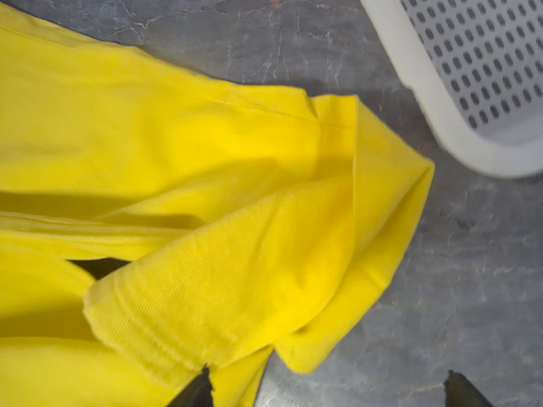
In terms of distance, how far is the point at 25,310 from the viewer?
0.289 meters

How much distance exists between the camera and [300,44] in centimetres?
28.0

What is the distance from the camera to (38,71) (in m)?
0.340

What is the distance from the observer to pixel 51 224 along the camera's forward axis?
0.276 meters

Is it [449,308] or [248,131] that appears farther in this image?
[248,131]

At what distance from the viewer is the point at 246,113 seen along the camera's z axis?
0.276 m

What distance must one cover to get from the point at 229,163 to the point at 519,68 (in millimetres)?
253

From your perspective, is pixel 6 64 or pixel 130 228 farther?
pixel 6 64

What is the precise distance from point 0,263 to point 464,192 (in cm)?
38.3

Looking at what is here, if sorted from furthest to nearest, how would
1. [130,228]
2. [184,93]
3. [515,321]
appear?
[184,93] > [130,228] > [515,321]

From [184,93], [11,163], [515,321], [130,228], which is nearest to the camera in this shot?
[515,321]

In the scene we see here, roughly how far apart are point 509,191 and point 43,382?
14.88 inches

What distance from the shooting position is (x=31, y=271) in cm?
28.5

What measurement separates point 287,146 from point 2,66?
0.296 metres

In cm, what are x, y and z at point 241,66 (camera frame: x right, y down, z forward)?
(-2.4, -11.5, 29.1)

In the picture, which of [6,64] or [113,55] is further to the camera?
[6,64]

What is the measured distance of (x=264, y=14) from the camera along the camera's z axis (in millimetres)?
294

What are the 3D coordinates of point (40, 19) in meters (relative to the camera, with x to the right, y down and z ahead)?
(-0.221, -0.167, 0.353)

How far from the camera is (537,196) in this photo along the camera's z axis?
0.681 feet

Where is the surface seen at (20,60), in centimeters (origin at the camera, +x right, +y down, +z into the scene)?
(-23.7, -12.7, 34.9)

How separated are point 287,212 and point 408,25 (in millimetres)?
113

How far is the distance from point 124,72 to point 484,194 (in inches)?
13.07

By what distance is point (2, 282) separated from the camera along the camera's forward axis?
0.959 ft
